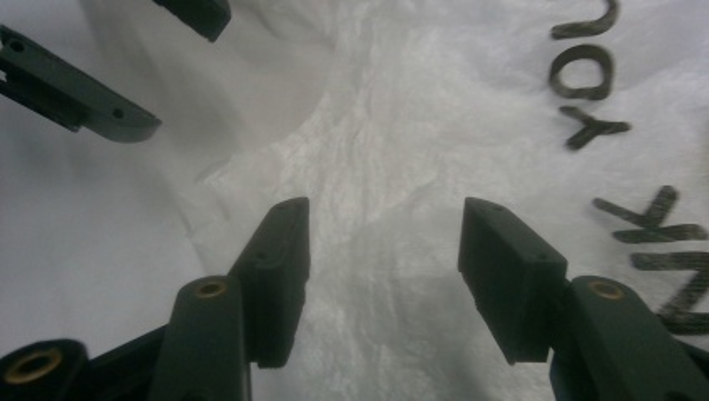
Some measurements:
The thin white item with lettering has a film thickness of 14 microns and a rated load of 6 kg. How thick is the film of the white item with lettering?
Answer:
Its film is 14 microns thick.
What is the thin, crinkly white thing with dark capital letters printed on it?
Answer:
It looks like a white plastic bag.
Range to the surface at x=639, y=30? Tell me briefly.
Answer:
The surface at x=639, y=30 sits 0.18 metres from the camera.
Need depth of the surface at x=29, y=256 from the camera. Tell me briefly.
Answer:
The camera is separated from the surface at x=29, y=256 by 0.14 metres.
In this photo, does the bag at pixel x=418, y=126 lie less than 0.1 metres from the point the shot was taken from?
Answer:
no
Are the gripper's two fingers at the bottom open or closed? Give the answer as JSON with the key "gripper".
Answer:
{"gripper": "open"}
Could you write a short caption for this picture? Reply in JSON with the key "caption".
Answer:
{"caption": "Dark gripper fingers above a crinkled white surface with black lettering"}
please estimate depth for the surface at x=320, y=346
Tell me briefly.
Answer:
The depth of the surface at x=320, y=346 is 0.12 metres.
